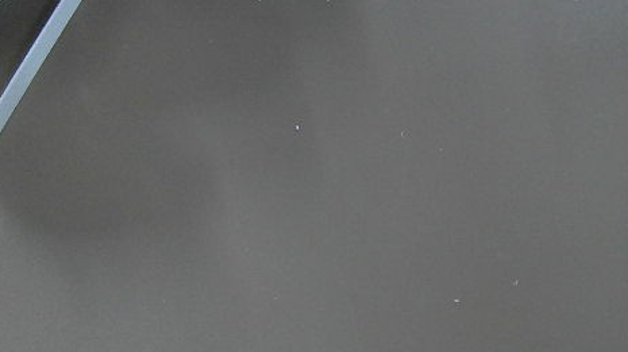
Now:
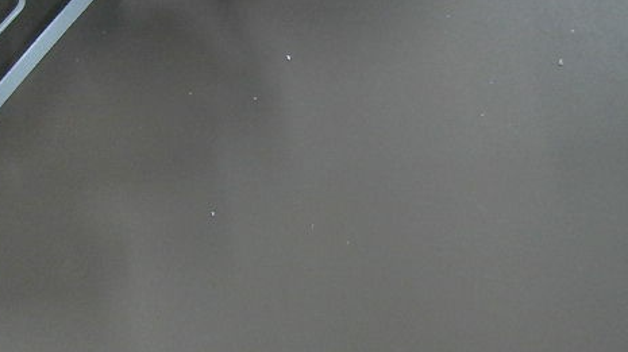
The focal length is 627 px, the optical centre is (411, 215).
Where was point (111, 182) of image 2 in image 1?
[188, 102]
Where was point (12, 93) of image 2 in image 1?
[73, 14]
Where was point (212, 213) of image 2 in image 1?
[297, 128]
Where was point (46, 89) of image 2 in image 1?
[108, 7]
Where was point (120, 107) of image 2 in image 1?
[188, 20]
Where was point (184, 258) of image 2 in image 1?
[273, 177]
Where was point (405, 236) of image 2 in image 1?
[502, 139]
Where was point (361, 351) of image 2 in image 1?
[464, 262]
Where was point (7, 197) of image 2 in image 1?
[83, 126]
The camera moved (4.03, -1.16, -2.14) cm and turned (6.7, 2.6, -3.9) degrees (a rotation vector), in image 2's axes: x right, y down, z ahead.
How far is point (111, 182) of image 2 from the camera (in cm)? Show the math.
Same point in image 1: (188, 102)
Lens distortion: small
With the camera's turn undone = (188, 102) rotated by (-6.7, -2.6, 3.9) degrees = (165, 159)
Disparity in x = 165 - 111 = 54 px
Pixels from centre = 165 - 411 = -246 px
Depth = (focal length × move right - pixels from centre × move ahead) / disparity = (627 × 4.03 - (-246) × (-2.14)) / 54 = (2526.81 - 526.44) / 54 = 2000.37 / 54 = 37.0 cm
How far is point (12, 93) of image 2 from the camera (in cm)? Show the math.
Same point in image 1: (73, 14)
Lens distortion: small
With the camera's turn undone = (73, 14) rotated by (-6.7, -2.6, 3.9) degrees = (59, 65)
Disparity in x = 59 - 12 = 47 px
Pixels from centre = 59 - 411 = -352 px
Depth = (focal length × move right - pixels from centre × move ahead) / disparity = (627 × 4.03 - (-352) × (-2.14)) / 47 = (2526.81 - 753.28) / 47 = 1773.53 / 47 = 37.7 cm
